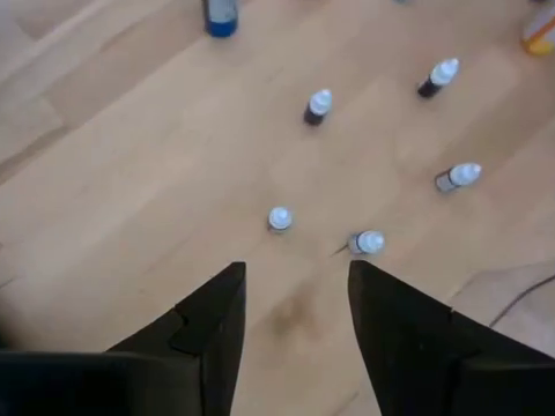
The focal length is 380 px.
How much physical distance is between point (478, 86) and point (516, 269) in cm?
18.0

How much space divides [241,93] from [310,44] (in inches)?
3.34

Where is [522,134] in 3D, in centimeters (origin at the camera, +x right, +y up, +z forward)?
(23.6, 7.1, 37.8)

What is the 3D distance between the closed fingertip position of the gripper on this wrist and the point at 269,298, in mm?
217

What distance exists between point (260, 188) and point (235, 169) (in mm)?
29

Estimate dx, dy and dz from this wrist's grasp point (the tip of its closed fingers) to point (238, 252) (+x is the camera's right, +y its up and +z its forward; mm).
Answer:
(-37, -18, 213)

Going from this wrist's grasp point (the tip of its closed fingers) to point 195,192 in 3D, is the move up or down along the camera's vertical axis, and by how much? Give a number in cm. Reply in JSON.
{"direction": "up", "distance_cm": 3.4}

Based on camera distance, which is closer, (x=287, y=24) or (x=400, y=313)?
(x=400, y=313)

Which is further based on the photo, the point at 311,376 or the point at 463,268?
the point at 463,268

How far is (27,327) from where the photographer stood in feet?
0.947

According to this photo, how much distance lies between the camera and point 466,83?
1.245ft

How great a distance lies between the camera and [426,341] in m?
0.068

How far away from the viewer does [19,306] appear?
0.290 metres

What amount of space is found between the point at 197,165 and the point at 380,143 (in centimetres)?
17.1

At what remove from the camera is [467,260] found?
34.9cm

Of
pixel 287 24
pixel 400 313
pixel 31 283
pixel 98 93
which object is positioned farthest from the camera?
pixel 287 24

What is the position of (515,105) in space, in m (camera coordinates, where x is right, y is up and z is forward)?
(0.232, 0.100, 0.382)

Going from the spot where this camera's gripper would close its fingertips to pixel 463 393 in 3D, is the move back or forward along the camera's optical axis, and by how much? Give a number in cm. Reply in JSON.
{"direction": "back", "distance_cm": 5.1}

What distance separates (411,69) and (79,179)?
327 millimetres

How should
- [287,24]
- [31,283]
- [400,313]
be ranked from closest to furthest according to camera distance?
1. [400,313]
2. [31,283]
3. [287,24]

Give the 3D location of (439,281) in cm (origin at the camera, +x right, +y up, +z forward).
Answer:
(14.4, -6.6, 34.2)

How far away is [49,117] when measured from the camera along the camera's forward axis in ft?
1.047

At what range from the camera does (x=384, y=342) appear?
0.084 meters

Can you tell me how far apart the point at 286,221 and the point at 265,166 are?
63 mm

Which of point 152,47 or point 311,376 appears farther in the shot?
point 152,47

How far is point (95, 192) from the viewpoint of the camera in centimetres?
31.4

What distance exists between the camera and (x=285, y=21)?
0.365 metres
